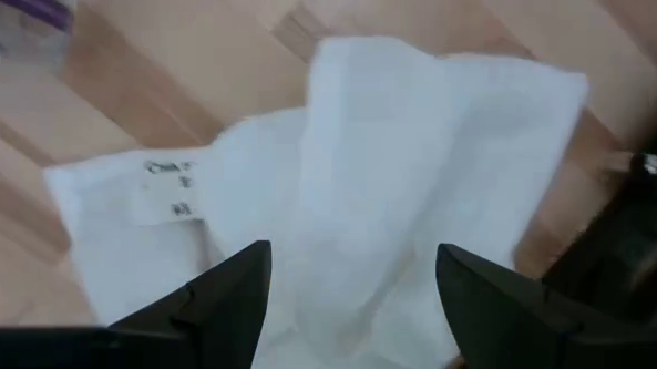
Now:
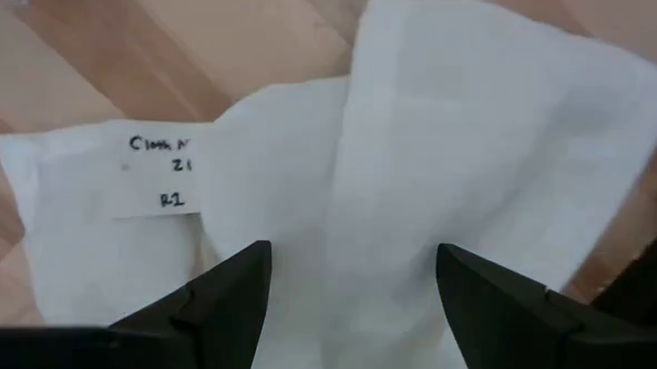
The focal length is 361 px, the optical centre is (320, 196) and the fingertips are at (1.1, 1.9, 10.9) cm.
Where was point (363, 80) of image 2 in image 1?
[318, 111]
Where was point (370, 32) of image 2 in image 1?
[321, 76]
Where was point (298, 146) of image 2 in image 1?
[273, 161]
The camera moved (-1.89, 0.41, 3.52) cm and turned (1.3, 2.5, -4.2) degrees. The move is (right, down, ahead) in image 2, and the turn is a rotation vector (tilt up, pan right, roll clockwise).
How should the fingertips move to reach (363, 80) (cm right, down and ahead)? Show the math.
Same point in image 1: (318, 111)
Lens distortion: small
Corrected for the turn = (318, 111) rotated by (-1.3, -2.5, 4.2) degrees = (308, 119)
Shift in x = 308 − 363 = -55 px
Pixels from centre = 308 − 320 = -12 px
Depth = (focal length × move right − pixels from centre × move ahead) / shift = (361 × (-1.89) − (-12) × 3.52) / (-55) = (-682.29 − (-42.24)) / (-55) = -640.05 / (-55) = 11.6 cm
Right of the camera = (x − centre x) × depth / focal length = (363 − 320) × 11.6 / 361 = 1.4 cm
Down from the camera = (y − centre y) × depth / focal length = (80 − 196) × 11.6 / 361 = -3.7 cm
From the fingertips = (right, down, depth) − fingertips = (1.4, -3.7, 11.6) − (1.1, 1.9, 10.9) = (0.3, -5.6, 0.7) cm
If I closed now, would that point be between the fingertips? no
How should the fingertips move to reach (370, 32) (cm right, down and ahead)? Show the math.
Same point in image 1: (321, 76)
Lens distortion: small
Corrected for the turn = (321, 76) rotated by (-1.3, -2.5, 4.2) degrees = (314, 85)
Shift in x = 314 − 370 = -56 px
Pixels from centre = 314 − 320 = -6 px
Depth = (focal length × move right − pixels from centre × move ahead) / shift = (361 × (-1.89) − (-6) × 3.52) / (-56) = (-682.29 − (-21.12)) / (-56) = -661.17 / (-56) = 11.8 cm
Right of the camera = (x − centre x) × depth / focal length = (370 − 320) × 11.8 / 361 = 1.6 cm
Down from the camera = (y − centre y) × depth / focal length = (32 − 196) × 11.8 / 361 = -5.4 cm
From the fingertips = (right, down, depth) − fingertips = (1.6, -5.4, 11.8) − (1.1, 1.9, 10.9) = (0.5, -7.3, 0.9) cm
If I closed now, would that point be between the fingertips? no
